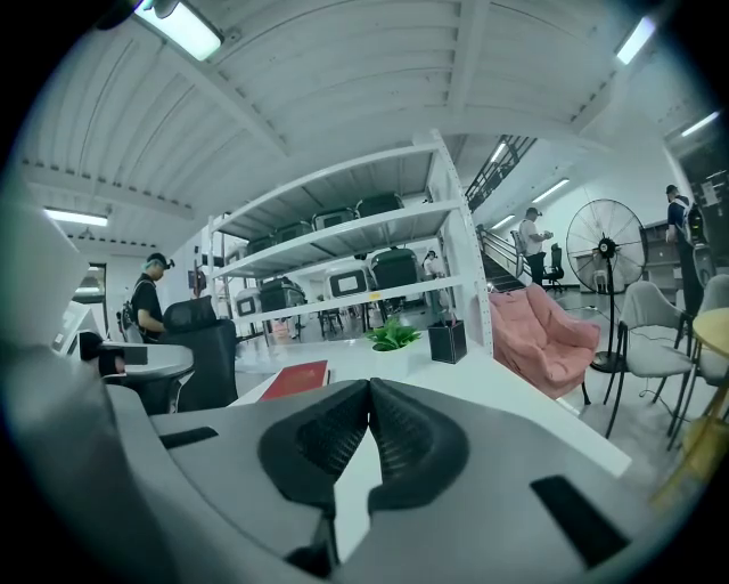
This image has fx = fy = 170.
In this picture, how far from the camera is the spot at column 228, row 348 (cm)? About 73.2 centimeters.
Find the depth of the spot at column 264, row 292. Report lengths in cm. Depth: 129.9 centimeters.
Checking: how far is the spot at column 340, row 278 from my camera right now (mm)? Depth: 1152 millimeters.
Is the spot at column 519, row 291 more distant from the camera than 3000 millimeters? No
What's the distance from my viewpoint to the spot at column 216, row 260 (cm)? About 453.0 centimeters.
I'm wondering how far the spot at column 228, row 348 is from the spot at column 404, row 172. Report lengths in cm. Straight line: 164.4 centimeters.
